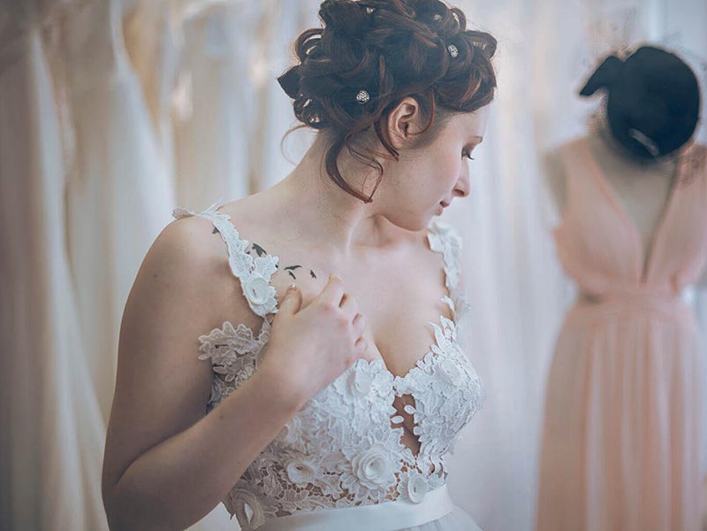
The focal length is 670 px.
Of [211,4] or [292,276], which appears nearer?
[292,276]

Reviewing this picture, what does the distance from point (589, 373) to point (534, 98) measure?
0.66m

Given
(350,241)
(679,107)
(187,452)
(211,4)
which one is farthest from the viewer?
(679,107)

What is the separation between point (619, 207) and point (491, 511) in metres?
0.69

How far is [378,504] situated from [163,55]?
2.28 feet

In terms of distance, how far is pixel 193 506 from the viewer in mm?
611

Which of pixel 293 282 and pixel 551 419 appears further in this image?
pixel 551 419

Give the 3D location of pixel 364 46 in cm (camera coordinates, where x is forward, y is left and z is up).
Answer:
(65, -1, 21)

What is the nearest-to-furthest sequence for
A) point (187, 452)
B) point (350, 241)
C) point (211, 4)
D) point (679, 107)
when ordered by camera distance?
point (187, 452) → point (350, 241) → point (211, 4) → point (679, 107)

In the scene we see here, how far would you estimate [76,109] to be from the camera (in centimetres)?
89

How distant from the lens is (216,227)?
0.66 metres

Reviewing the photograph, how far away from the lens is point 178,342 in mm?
626

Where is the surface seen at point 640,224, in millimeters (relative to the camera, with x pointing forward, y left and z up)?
(1452, -630, 90)

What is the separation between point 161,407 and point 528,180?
3.94ft

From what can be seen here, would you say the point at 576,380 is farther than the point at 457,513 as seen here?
Yes

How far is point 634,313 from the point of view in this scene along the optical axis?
1.44m

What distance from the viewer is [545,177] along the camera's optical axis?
152 centimetres

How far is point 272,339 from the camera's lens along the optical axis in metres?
0.59

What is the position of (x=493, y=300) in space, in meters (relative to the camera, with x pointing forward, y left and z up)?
(1.56, -0.33, -0.08)

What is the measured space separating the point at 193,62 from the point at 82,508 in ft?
2.17

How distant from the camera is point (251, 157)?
1123 mm

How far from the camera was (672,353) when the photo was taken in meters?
1.43

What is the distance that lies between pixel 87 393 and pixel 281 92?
55 cm
